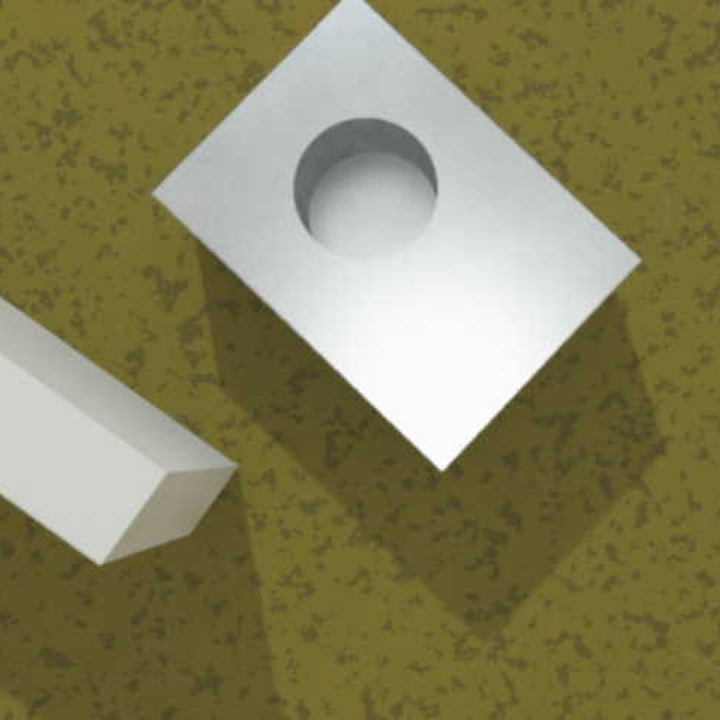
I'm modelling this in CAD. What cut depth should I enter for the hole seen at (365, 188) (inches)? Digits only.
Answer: 1.2
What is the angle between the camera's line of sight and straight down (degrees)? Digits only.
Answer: 6
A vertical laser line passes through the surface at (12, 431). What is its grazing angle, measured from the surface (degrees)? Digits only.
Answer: 90
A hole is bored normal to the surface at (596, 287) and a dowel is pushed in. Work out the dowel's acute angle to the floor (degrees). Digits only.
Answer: 90
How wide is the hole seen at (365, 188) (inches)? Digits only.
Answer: 1.3
